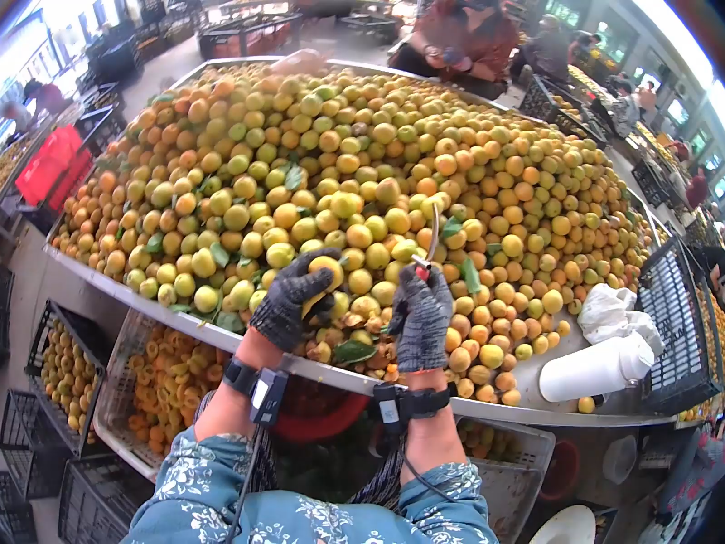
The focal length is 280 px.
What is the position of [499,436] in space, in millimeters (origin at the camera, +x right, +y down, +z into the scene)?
(406, 465, 633)

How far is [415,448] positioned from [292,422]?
47.2 centimetres

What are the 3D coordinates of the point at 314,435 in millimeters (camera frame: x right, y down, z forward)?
(-120, 427, 631)

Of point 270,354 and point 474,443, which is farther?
point 474,443

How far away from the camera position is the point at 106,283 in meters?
0.390

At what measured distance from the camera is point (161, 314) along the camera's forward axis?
39.3 centimetres

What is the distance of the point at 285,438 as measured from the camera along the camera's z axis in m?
0.651

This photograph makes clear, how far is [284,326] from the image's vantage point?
0.319m

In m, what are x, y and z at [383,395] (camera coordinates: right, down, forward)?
(0.028, 0.157, 0.332)

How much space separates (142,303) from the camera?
39.3cm

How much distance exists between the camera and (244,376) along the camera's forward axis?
29.6 cm

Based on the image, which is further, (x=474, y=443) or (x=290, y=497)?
(x=474, y=443)

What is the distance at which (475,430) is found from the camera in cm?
59.7

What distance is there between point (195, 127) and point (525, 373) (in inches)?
35.13

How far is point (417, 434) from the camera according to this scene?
0.302m

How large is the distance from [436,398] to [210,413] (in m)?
0.283

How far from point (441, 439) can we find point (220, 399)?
10.94 inches

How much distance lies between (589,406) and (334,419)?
0.624 m

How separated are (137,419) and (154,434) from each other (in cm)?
12.3

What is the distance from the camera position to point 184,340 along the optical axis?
1.905 ft
